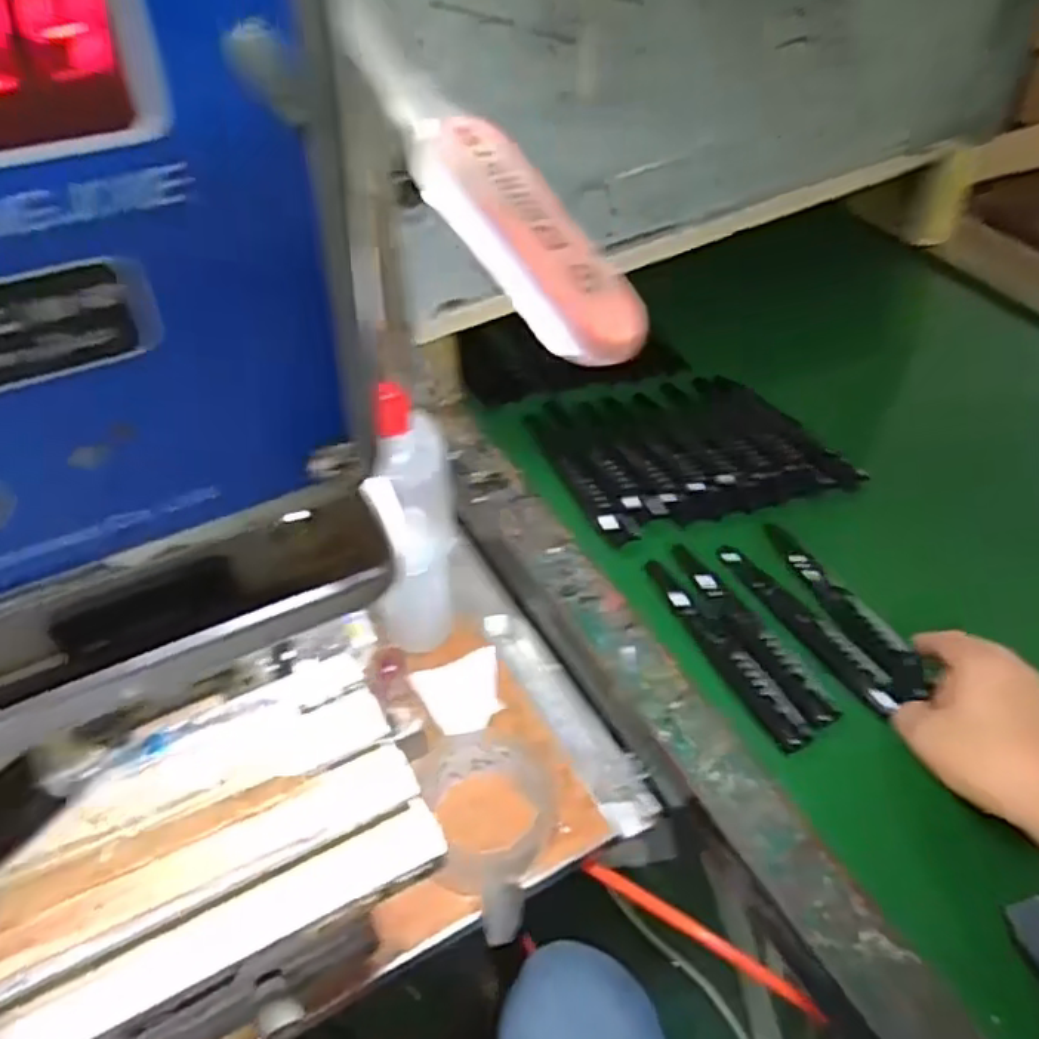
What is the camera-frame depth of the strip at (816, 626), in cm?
61.9
